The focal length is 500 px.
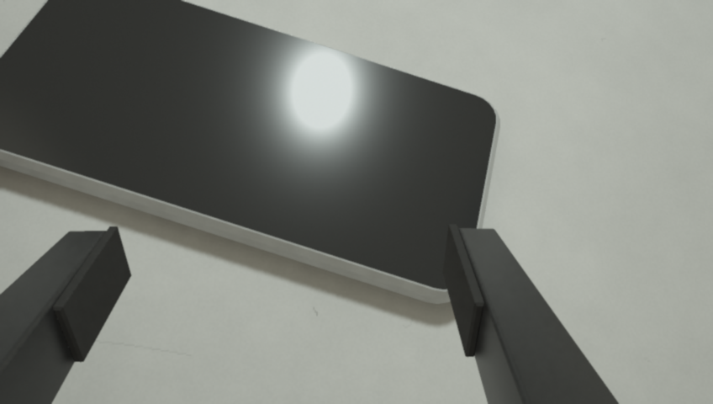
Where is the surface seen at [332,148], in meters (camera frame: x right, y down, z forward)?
(-0.007, -0.015, 0.141)

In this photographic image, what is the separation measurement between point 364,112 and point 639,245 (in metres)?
0.09

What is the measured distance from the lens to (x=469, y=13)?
185mm

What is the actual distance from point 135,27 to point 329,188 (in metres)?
0.08

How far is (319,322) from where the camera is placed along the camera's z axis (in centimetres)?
12.8

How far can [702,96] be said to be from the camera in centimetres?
18.4

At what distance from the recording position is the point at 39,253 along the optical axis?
0.12 metres

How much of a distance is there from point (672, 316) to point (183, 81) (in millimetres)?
155

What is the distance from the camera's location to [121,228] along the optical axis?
131mm

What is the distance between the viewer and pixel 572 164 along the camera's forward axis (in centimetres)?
16.2

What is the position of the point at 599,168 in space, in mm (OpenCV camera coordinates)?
(79, -11, 162)

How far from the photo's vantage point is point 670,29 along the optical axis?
0.20 m

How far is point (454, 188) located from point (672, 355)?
7.5 cm

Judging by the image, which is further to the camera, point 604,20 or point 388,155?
point 604,20

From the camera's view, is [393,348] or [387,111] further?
[387,111]

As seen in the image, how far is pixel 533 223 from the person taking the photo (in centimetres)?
15.0
